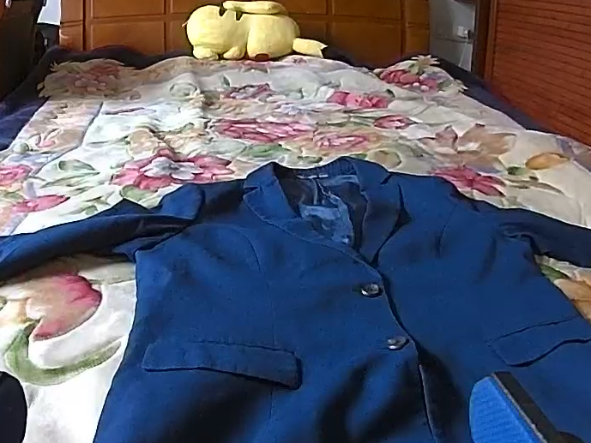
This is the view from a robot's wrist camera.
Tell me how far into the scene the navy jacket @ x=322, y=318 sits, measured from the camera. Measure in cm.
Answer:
48.5 cm.
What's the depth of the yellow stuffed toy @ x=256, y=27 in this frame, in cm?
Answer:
About 165.3 cm from the camera.
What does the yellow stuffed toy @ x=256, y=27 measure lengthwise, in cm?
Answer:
Somewhere around 37.1 cm.
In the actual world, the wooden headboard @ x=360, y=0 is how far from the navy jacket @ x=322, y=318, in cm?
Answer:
Best guess: 173.1 cm.
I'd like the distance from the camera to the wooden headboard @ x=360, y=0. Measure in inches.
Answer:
Roughly 73.7 in from the viewpoint.
